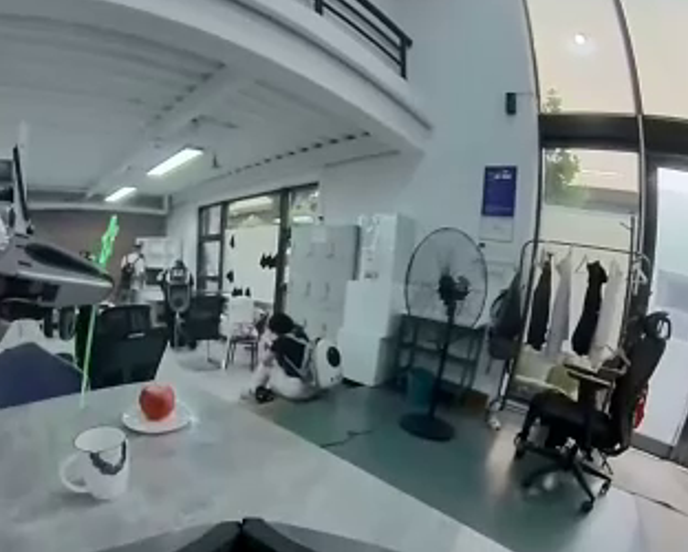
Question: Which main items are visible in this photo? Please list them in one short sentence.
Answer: The photo shows a white mug, a red fruit on a white plate, a table, a standing fan, office chairs, cabinets and a clothes rack.

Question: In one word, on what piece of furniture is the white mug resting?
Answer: Table

Question: Please report the distance between the lens and the surface at (521, 544).
Answer: 128.5 cm

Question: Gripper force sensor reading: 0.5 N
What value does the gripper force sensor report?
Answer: The gripper force sensor reports 0.5 N.

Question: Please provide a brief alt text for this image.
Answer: Mug and red fruit on a workspace table

Question: Work out whether the cup at (100, 458) or the surface at (307, 122) is the more distant one.
Answer: The surface at (307, 122)

